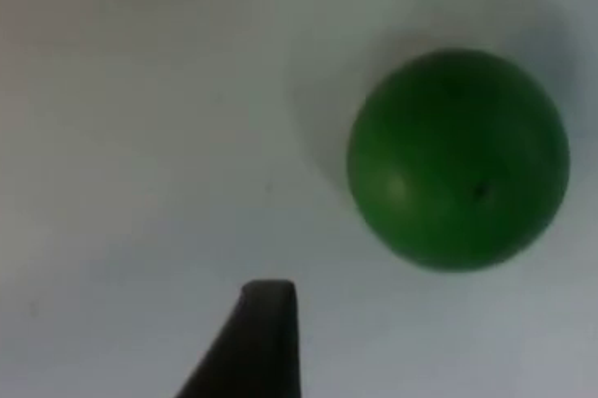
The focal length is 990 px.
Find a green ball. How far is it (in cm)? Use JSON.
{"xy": [460, 150], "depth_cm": 18.2}
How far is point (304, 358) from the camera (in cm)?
22.2
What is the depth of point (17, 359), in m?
0.218
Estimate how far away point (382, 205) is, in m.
0.189
